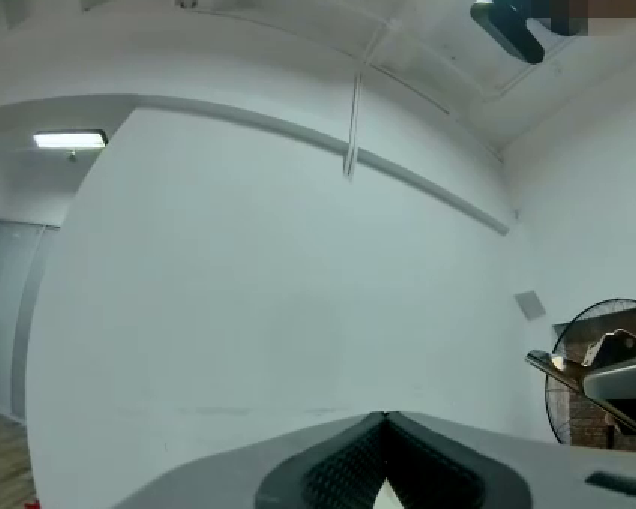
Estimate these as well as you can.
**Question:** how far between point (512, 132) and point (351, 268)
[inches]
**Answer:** 86.0 inches

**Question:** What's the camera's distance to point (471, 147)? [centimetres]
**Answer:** 154.3 centimetres

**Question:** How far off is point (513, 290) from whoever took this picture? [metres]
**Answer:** 1.129 metres

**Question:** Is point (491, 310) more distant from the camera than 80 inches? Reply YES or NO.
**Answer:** NO

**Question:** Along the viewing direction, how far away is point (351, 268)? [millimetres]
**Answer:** 853 millimetres

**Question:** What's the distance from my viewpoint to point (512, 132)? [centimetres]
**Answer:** 158.4 centimetres

